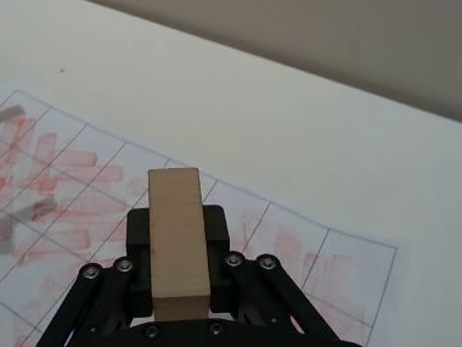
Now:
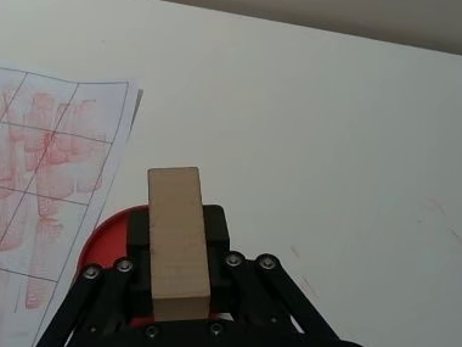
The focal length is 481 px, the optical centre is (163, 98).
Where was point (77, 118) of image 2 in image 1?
[328, 278]
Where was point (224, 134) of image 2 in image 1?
out of view
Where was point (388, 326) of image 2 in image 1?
out of view
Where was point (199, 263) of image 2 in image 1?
moved
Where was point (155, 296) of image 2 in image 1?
on the gripper
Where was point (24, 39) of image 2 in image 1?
[268, 159]
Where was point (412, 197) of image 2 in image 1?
out of view
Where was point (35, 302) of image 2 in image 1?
out of view
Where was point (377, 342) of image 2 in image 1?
out of view
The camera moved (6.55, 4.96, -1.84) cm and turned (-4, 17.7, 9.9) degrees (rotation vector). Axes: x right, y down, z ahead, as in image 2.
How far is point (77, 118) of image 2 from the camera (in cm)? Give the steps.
Same point in image 1: (328, 278)
Lens distortion: small
With the camera's turn undone = (328, 278) rotated by (4, -17.7, -9.9) degrees = (195, 215)
Shift in x = 195 − 77 = 118 px
Pixels from centre = 195 − 163 = 32 px
Depth = (focal length × move right − pixels from centre × move ahead) / shift = (481 × 6.55 − 32 × (-1.84)) / 118 = (3150.55 − (-58.88)) / 118 = 3209.43 / 118 = 27.2 cm
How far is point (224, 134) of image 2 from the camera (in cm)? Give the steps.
Same point in image 1: out of view, so can't triangulate
Depth by eye ≈ 25.9 cm
